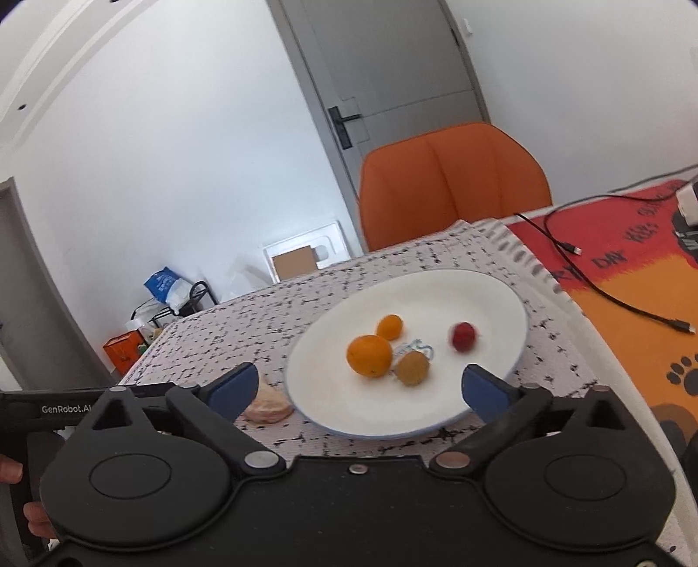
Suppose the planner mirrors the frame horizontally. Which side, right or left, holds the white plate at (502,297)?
left
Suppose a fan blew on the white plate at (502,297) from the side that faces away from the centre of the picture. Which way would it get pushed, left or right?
left
